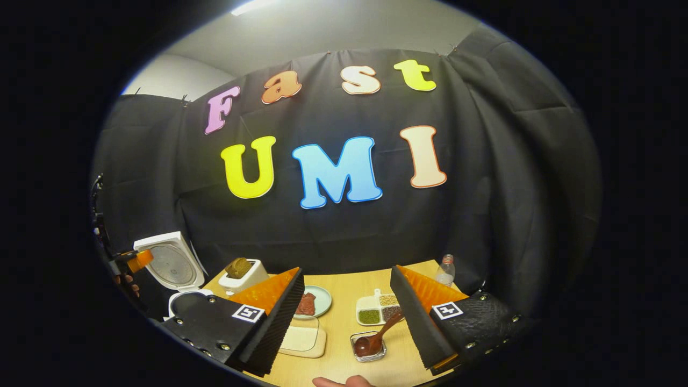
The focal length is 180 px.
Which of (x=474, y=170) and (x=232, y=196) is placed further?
(x=232, y=196)

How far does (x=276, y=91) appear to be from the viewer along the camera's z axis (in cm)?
64.5

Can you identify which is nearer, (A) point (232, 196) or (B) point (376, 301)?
(B) point (376, 301)

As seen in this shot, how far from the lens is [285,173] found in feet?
2.22

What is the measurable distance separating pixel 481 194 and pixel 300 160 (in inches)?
31.61

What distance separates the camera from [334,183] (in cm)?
67.1

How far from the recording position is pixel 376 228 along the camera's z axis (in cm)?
67.4

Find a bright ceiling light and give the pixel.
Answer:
(252, 6)

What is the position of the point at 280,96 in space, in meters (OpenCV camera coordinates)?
(-0.306, -0.543, 0.647)

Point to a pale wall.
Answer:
[333,27]

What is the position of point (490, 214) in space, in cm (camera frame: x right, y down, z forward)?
(65.1, 9.0, 56.3)

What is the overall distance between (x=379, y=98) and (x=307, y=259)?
872 mm

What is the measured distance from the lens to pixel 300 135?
0.66 metres

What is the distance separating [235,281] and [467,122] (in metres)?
1.19

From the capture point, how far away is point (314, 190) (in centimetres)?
67.6

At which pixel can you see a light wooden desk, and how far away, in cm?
(344, 293), 54.7 cm

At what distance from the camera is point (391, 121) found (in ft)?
2.10

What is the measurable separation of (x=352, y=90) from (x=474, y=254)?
1031 millimetres

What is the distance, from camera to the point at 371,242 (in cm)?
68.1

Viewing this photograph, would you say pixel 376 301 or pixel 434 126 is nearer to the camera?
pixel 376 301
